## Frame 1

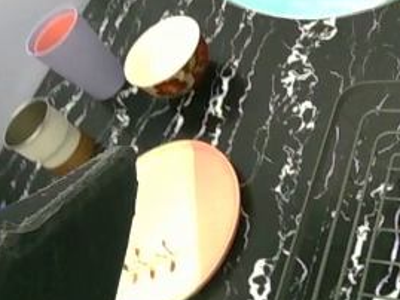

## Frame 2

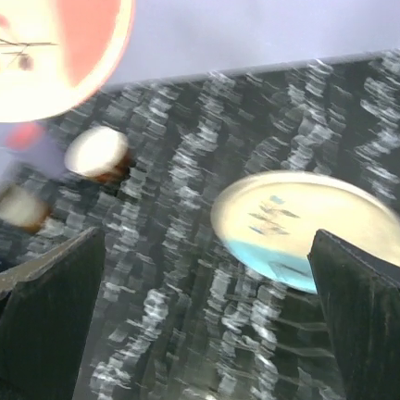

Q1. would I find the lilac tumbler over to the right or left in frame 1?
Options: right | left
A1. left

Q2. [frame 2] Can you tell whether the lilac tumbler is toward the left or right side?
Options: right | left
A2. left

